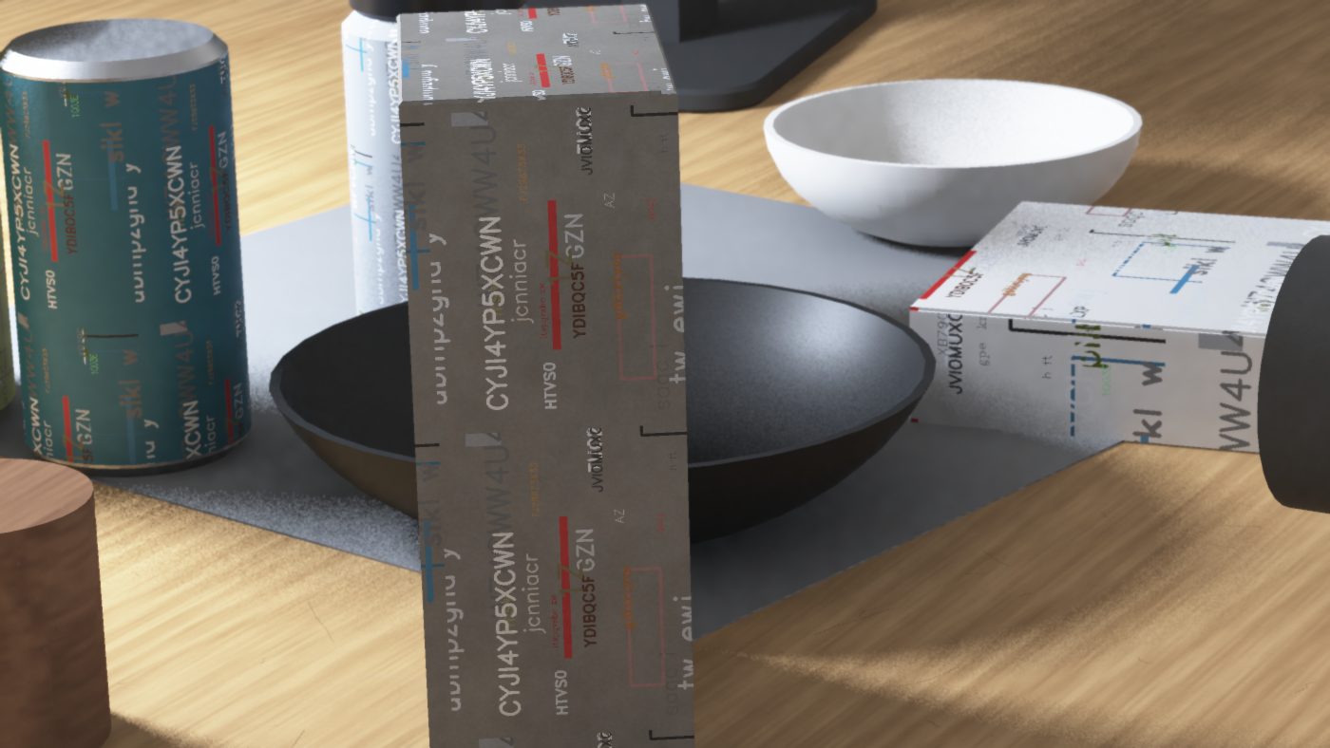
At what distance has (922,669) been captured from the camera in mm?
934

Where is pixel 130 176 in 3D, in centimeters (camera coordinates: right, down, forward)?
(-14.9, -5.5, 106.0)

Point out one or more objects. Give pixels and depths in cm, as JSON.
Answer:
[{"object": "can", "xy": [125, 245], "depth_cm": 106.5}, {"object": "box", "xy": [547, 377], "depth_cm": 83.4}]

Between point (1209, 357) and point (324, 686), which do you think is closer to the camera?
point (324, 686)

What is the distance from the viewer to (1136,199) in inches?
53.53

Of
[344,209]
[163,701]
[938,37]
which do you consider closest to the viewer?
[163,701]

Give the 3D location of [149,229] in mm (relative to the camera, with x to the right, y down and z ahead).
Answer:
(-145, -41, 1066)

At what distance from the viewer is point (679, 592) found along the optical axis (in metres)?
0.851

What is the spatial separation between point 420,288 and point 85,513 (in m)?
0.113

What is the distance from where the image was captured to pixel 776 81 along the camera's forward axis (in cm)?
153.1

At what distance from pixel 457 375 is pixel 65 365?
0.908ft

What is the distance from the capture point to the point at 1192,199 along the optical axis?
1.358 meters

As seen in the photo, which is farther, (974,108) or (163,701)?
(974,108)

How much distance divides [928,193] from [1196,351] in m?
0.199

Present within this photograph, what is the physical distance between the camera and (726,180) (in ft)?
4.598

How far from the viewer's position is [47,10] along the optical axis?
68.20 inches

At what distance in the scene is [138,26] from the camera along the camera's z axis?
3.601 ft

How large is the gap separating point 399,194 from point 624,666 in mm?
344
